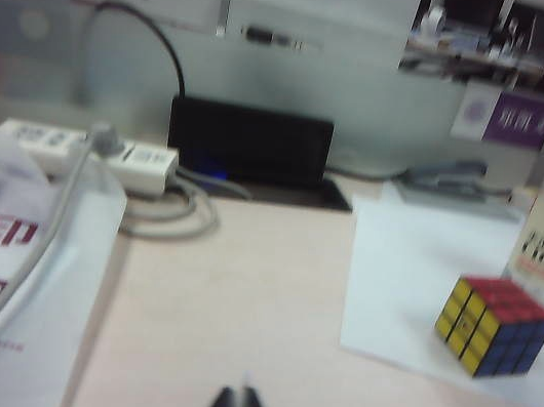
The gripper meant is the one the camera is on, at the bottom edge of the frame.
[request] Give me the range from the camera to the cube at (495, 328). Round it.
[reply] 36 centimeters
[request] teleop check: sideways distance from claw to the cube at (495, 328)? Round it.
[reply] right by 17 centimeters
[request] If the gripper moves 60 centimeters in the direction it points, is it still short of the white power strip at (144, 167), or not?
[reply] no
